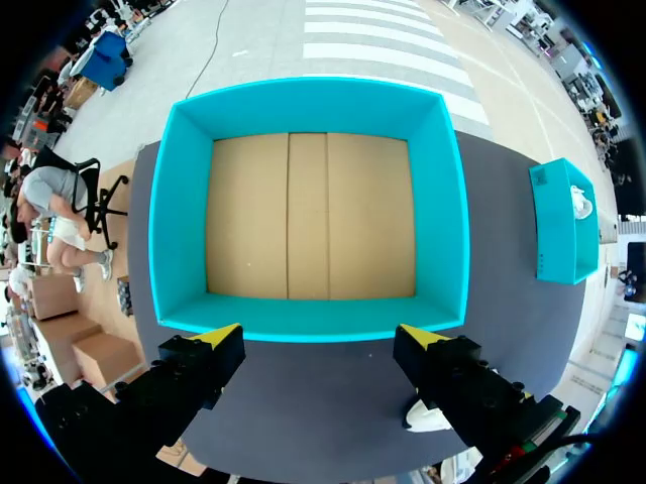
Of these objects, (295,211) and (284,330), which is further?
(295,211)

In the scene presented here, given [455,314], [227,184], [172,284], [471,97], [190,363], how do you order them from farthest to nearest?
[471,97] → [227,184] → [172,284] → [455,314] → [190,363]

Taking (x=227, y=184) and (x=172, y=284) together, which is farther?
(x=227, y=184)

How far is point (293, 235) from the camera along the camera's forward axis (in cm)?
33.1

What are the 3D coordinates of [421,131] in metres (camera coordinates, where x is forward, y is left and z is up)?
(0.270, -0.156, 0.179)

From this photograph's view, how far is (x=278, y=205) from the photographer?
0.330 m

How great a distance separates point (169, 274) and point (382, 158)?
0.370m

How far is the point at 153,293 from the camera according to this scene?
19.6 cm

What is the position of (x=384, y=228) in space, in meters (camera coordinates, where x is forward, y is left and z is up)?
(0.333, -0.101, 0.030)

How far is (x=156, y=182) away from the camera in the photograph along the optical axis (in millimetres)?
197

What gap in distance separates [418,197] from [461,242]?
0.135 m

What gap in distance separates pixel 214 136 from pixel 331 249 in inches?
11.45

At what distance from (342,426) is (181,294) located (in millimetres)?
413

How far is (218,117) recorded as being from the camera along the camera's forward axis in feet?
0.839

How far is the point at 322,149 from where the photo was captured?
33.0 cm

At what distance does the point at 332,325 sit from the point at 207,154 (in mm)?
340

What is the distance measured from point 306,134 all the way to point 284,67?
0.458 meters

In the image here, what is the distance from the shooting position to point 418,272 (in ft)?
1.070

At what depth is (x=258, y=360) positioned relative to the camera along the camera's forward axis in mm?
337

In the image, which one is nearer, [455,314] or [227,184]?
[455,314]

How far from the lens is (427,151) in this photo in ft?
0.868

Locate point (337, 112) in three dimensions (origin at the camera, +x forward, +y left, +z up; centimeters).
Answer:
(26.7, -2.4, 19.7)

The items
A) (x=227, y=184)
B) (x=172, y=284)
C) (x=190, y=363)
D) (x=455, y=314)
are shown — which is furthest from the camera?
(x=227, y=184)
